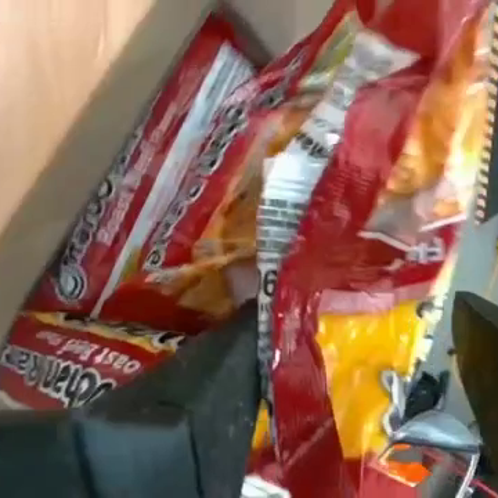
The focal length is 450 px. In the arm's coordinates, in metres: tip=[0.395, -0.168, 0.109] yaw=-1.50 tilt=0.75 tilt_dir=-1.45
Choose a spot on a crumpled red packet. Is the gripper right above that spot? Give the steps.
Crumpled red packet: at (339, 208)
Going straight down, the gripper lands at: (354, 326)
Offset right in the image: about -0.009 m
Offset up in the image: about 0.032 m
Image right, in the arm's axes = (cos(yaw), sin(yaw)) = (cos(-1.50), sin(-1.50)) = (0.071, -0.997)
Image up, in the arm's axes = (-sin(yaw), cos(yaw)) = (0.997, 0.071)
Move = offset right * image right + offset up * image up = -0.009 * (0.071, -0.997) + 0.032 * (0.997, 0.071) = (0.031, 0.011) m
Target = tip + move = (0.395, -0.168) + (0.031, 0.011) = (0.426, -0.157) m
Distance to move = sqrt(0.031^2 + 0.011^2) = 0.033 m
Lined up (within 0.02 m)? 0.033 >= 0.02, so no
